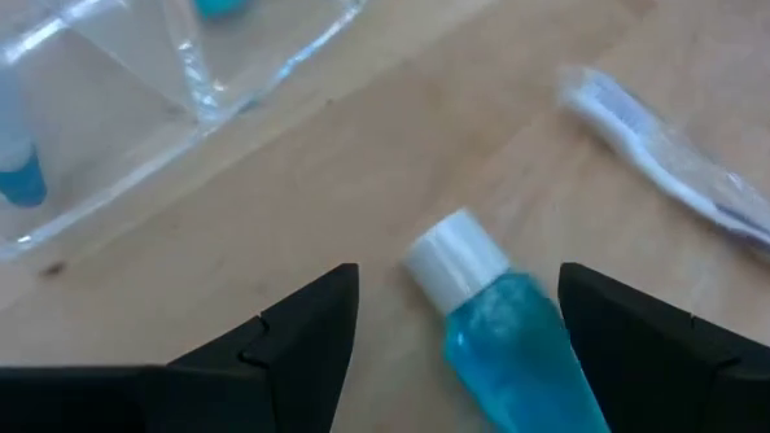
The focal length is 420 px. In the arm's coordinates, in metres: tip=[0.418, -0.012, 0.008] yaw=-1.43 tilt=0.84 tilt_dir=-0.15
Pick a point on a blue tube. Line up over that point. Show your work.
Blue tube: pixel (506, 344)
Spot straight below the gripper: (457, 276)
Gap right in the image ≈ 0.011 m
Gap up in the image ≈ -0.017 m
Image right, in the arm's axes = (cos(yaw), sin(yaw)) = (cos(-1.43), sin(-1.43)) = (0.140, -0.990)
Image up, in the arm's axes = (-sin(yaw), cos(yaw)) = (0.990, 0.140)
Move = gap right × image right + gap up × image up = 0.011 × (0.140, -0.990) + (-0.017) × (0.990, 0.140) = (-0.015, -0.013) m
Target = tip + move = (0.418, -0.012) + (-0.015, -0.013) = (0.403, -0.025) m
Length of the move = √((-0.015)² + (-0.013)²) = 0.01985 m
Lined up already (within 0.02 m)? 0.01985 < 0.02, so yes
